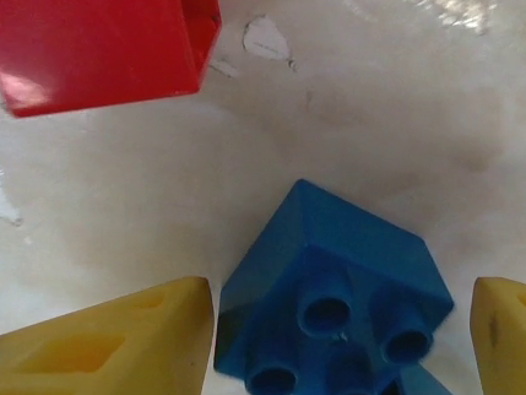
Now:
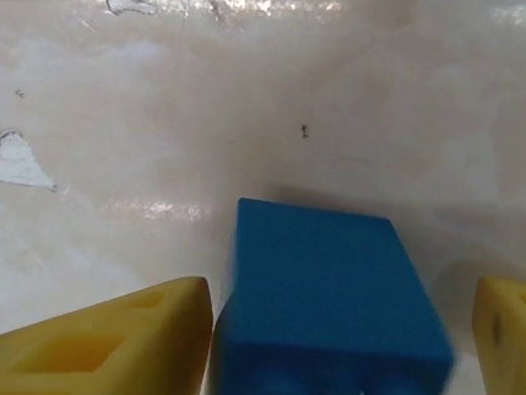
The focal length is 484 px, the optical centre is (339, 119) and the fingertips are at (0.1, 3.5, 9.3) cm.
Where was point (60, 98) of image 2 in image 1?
[67, 129]
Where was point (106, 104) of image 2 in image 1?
[130, 152]
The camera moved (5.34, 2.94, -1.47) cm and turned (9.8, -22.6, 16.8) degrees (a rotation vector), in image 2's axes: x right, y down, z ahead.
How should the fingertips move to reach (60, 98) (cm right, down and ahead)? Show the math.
Same point in image 1: (67, 129)
Lens distortion: small
Corrected for the turn = (67, 129) rotated by (-9.8, 22.6, -16.8) degrees = (300, 252)
Shift in x = 300 - 60 = 240 px
Pixels from centre = 300 - 339 = -39 px
Depth = (focal length · move right - pixels from centre · move ahead) / shift = (484 · 5.34 - (-39) · (-1.47)) / 240 = (2584.56 - 57.33) / 240 = 2527.23 / 240 = 10.5 cm
Right of the camera = (x - centre x) · depth / focal length = (60 - 339) · 10.5 / 484 = -6.1 cm
Down from the camera = (y - centre y) · depth / focal length = (98 - 119) · 10.5 / 484 = -0.5 cm
From the fingertips = (right, down, depth) - fingertips = (-6.1, -0.5, 10.5) - (0.1, 3.5, 9.3) = (-6.2, -4.0, 1.2) cm
Would the fingertips close on that exact spot? no
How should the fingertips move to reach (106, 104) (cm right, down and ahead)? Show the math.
Same point in image 1: (130, 152)
Lens distortion: small
Corrected for the turn = (130, 152) rotated by (-9.8, 22.6, -16.8) degrees = (356, 261)
Shift in x = 356 - 106 = 250 px
Pixels from centre = 356 - 339 = 17 px
Depth = (focal length · move right - pixels from centre · move ahead) / shift = (484 · 5.34 - 17 · (-1.47)) / 250 = (2584.56 - (-24.99)) / 250 = 2609.55 / 250 = 10.4 cm
Right of the camera = (x - centre x) · depth / focal length = (106 - 339) · 10.4 / 484 = -5.0 cm
Down from the camera = (y - centre y) · depth / focal length = (104 - 119) · 10.4 / 484 = -0.3 cm
From the fingertips = (right, down, depth) - fingertips = (-5.0, -0.3, 10.4) - (0.1, 3.5, 9.3) = (-5.1, -3.8, 1.1) cm
Would the fingertips close on that exact spot? no
